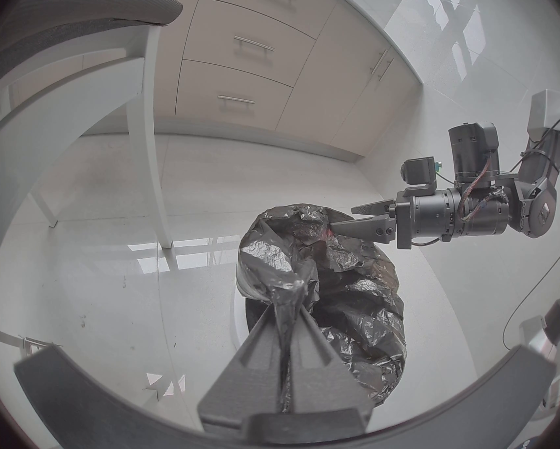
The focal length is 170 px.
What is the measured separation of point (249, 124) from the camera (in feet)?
2.25

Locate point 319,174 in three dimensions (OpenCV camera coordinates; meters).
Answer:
(0.222, -0.278, 0.900)

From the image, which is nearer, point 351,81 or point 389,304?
point 389,304

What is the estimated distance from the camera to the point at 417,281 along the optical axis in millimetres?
686

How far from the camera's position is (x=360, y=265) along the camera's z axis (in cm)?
22.2

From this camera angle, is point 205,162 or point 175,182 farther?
point 205,162

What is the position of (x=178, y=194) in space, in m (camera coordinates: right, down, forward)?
(-0.317, -0.090, 0.474)

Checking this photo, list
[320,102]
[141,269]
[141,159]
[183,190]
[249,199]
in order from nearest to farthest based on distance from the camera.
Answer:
[141,159], [141,269], [183,190], [249,199], [320,102]

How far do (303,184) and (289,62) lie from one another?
0.53m

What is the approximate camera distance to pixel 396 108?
31.77 inches

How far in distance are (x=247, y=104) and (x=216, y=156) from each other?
0.26 m

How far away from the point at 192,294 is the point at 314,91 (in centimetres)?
87.9

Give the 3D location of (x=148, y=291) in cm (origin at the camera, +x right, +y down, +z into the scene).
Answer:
(-28.4, 14.9, 29.9)

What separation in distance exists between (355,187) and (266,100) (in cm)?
71.0

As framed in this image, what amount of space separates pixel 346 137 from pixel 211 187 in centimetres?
86.4

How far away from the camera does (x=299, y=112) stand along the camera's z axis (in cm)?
70.7

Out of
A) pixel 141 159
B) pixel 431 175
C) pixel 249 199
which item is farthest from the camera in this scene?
pixel 249 199

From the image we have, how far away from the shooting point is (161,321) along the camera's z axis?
0.28m

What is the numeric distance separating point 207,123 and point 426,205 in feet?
2.67

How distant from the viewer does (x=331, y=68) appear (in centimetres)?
54.1

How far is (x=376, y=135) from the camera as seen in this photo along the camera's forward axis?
97.4cm

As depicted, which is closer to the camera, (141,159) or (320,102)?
(141,159)

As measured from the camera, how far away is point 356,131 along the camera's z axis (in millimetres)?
903
